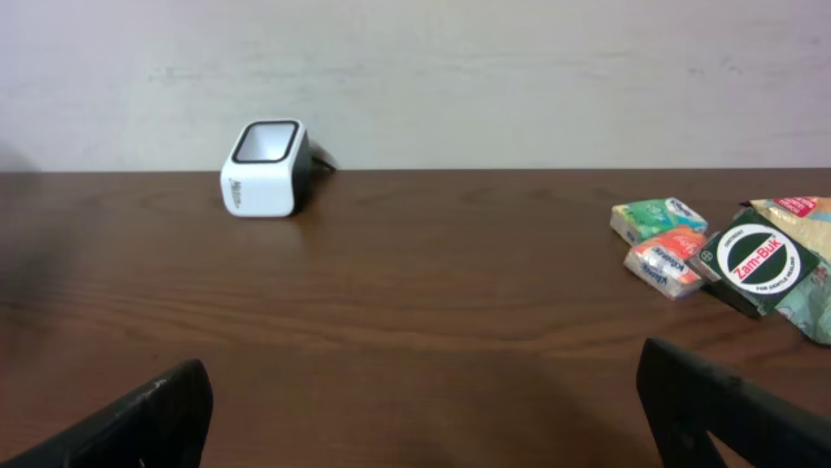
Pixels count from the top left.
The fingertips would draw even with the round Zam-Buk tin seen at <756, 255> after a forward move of 8.7 inches.
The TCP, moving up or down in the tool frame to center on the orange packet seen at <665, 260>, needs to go 4.0 inches down.
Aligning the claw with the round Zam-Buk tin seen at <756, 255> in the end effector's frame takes 10.6 inches to the right and 3.2 inches down.
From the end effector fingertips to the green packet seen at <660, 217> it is 16.1 inches.
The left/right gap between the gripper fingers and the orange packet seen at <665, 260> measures 8.6 inches to the right.
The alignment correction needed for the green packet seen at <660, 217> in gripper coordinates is 9.7 inches to the right and 3.5 inches down.
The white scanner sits 17.0 inches from the gripper's fingertips.
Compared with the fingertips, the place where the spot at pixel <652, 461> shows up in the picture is lower.
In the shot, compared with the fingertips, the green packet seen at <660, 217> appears higher.
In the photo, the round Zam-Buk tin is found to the right of the gripper.
